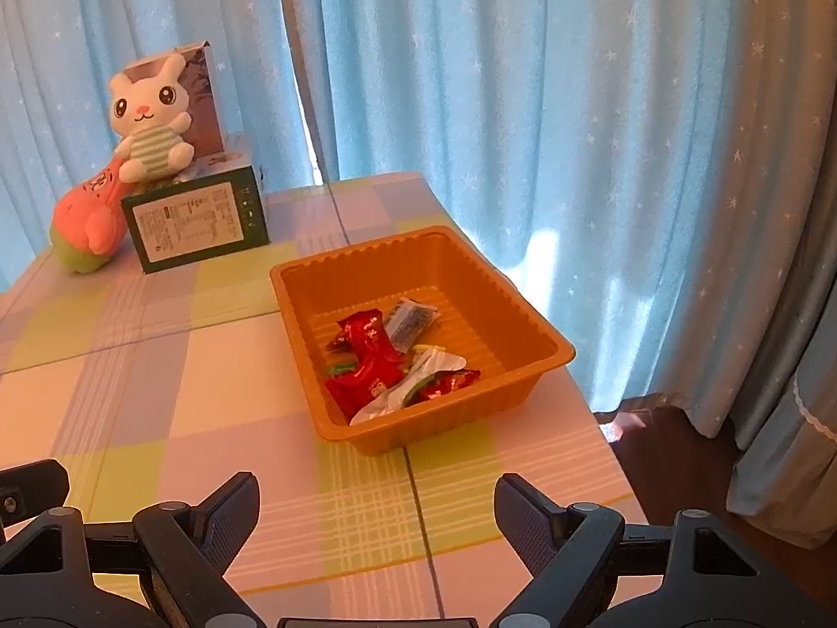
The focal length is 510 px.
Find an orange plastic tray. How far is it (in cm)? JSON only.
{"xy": [487, 323], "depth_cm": 49.5}
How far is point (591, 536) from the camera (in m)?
0.079
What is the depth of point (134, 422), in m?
0.469
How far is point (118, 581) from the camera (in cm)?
30.9
